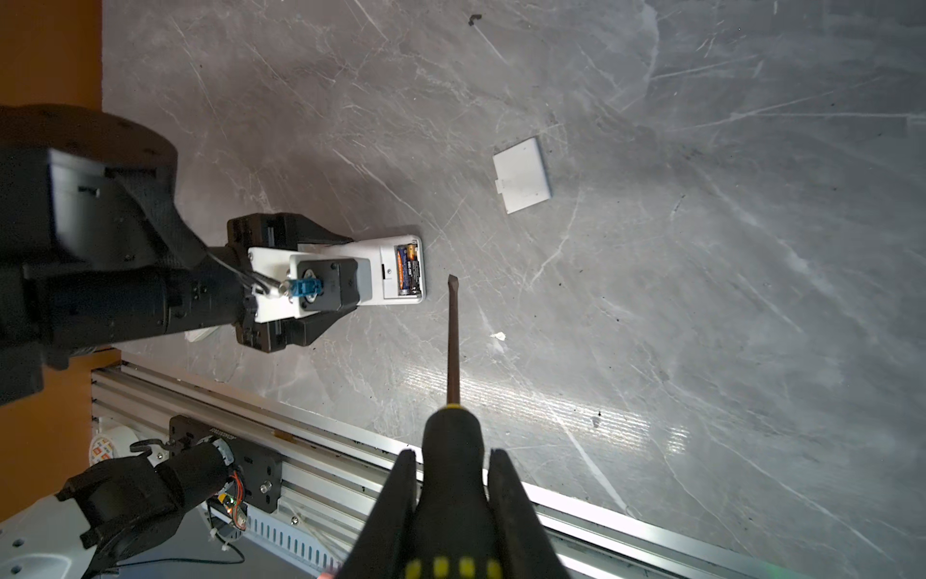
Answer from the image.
How wide is the loose white battery cover, so I know how far to open the claw? Use centimeters. Answer in JSON.
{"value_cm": 4.2}

